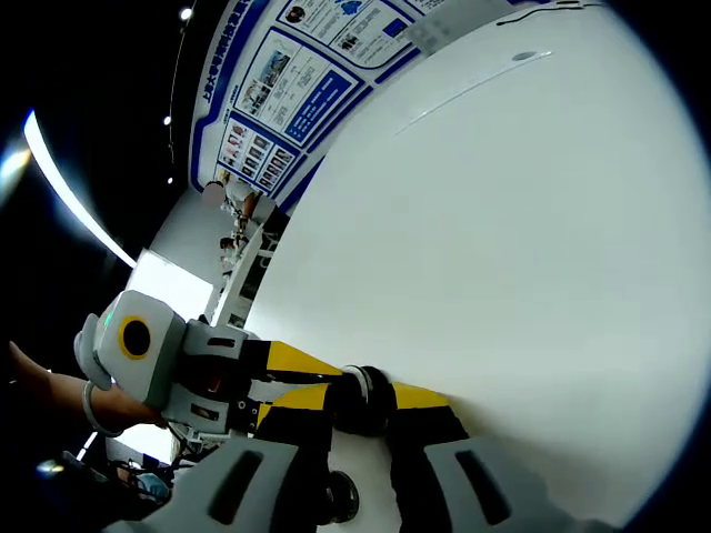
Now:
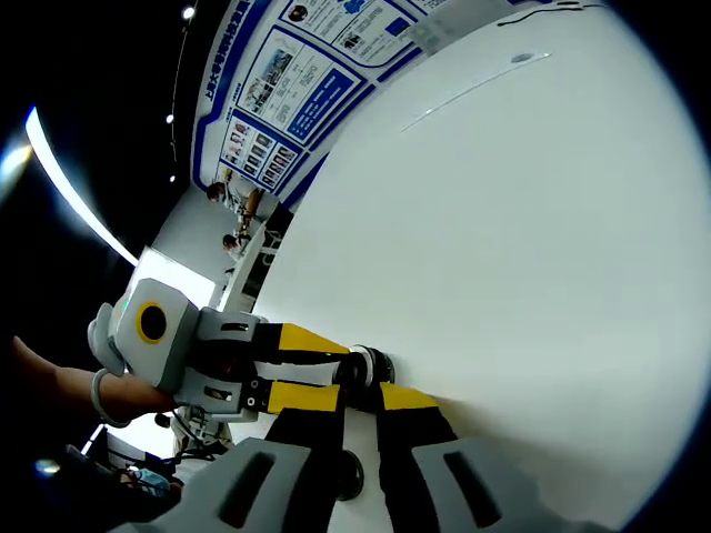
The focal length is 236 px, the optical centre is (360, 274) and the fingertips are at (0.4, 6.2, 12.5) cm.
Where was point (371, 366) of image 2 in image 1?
[366, 389]
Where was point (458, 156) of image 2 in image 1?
[457, 157]
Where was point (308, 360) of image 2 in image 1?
[298, 380]
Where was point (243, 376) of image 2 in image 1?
[231, 396]
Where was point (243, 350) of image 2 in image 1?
[231, 367]
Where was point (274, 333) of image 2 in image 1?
[262, 351]
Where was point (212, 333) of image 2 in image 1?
[199, 348]
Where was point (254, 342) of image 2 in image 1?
[242, 360]
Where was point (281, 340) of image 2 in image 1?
[269, 359]
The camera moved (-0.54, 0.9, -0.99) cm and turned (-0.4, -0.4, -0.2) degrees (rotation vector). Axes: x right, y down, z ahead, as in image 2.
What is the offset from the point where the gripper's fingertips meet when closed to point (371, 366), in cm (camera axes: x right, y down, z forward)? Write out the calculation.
Same point in image 1: (366, 389)
Lens distortion: too large to triangulate
Depth by eye ≈ 13.2 cm
Right of the camera ≈ 0.7 cm
Down from the camera ≈ 5.5 cm
From the fingertips = (right, down, depth) − fingertips = (0.7, 5.5, 13.2) − (0.4, 6.2, 12.5) = (0.3, -0.7, 0.7) cm
Between the fingers? maybe
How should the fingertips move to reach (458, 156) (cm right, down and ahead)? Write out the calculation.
Same point in image 1: (457, 157)
Lens distortion: too large to triangulate
Depth by eye ≈ 18.7 cm
Right of the camera ≈ 9.2 cm
Down from the camera ≈ -11.1 cm
From the fingertips = (right, down, depth) − fingertips = (9.2, -11.1, 18.7) − (0.4, 6.2, 12.5) = (8.8, -17.3, 6.2) cm
Between the fingers? no
